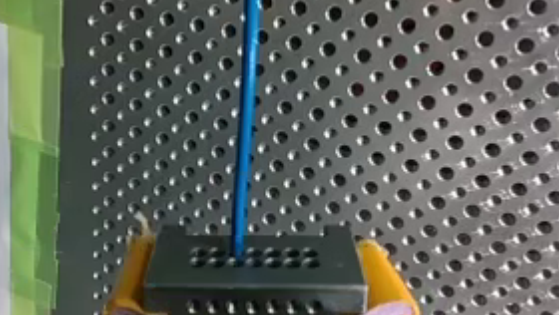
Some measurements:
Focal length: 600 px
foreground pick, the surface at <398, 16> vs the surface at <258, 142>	The surface at <398, 16>
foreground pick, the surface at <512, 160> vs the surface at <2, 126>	The surface at <512, 160>
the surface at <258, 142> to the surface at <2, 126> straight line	196 millimetres
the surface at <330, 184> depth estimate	382 millimetres
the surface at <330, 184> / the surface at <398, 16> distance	111 millimetres
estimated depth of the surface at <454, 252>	379 millimetres
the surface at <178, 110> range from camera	387 millimetres
